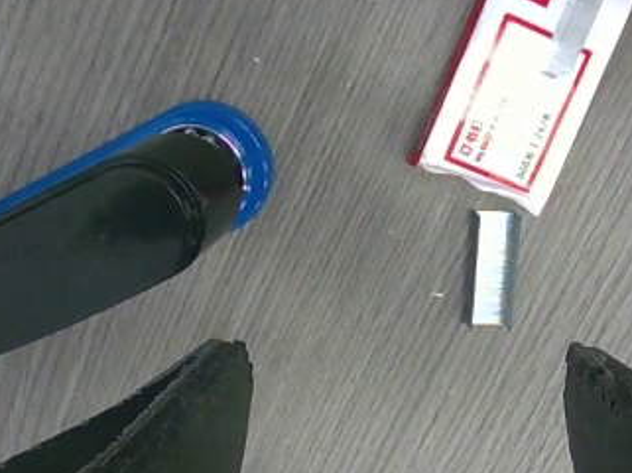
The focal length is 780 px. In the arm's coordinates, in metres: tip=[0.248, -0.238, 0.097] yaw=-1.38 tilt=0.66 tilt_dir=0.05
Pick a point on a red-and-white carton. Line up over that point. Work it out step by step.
Red-and-white carton: pixel (528, 81)
Spot straight below the gripper: (376, 264)
Offset right in the image ≈ 0.041 m
Offset up in the image ≈ 0.053 m
Image right, in the arm's axes = (cos(yaw), sin(yaw)) = (cos(-1.38), sin(-1.38)) = (0.190, -0.982)
Image up, in the arm's axes = (-sin(yaw), cos(yaw)) = (0.982, 0.190)
Move = offset right × image right + offset up × image up = 0.041 × (0.190, -0.982) + 0.053 × (0.982, 0.190) = (0.060, -0.030) m
New position = tip + move = (0.248, -0.238) + (0.060, -0.030) = (0.308, -0.268) m
Length of the move = √(0.060² + (-0.030)²) = 0.067 m
Lined up already (within 0.02 m)? 0.067 ≥ 0.02, so no
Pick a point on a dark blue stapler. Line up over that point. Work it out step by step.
Dark blue stapler: pixel (46, 263)
Spot straight below the gripper: (376, 264)
Offset right in the image ≈ -0.072 m
Offset up in the image ≈ 0.016 m
Image right, in the arm's axes = (cos(yaw), sin(yaw)) = (cos(-1.38), sin(-1.38)) = (0.190, -0.982)
Image up, in the arm's axes = (-sin(yaw), cos(yaw)) = (0.982, 0.190)
Move = offset right × image right + offset up × image up = -0.072 × (0.190, -0.982) + 0.016 × (0.982, 0.190) = (0.002, 0.074) m
New position = tip + move = (0.248, -0.238) + (0.002, 0.074) = (0.250, -0.164) m
Length of the move = √(0.002² + 0.074²) = 0.074 m
Lined up already (within 0.02 m)? 0.074 ≥ 0.02, so no
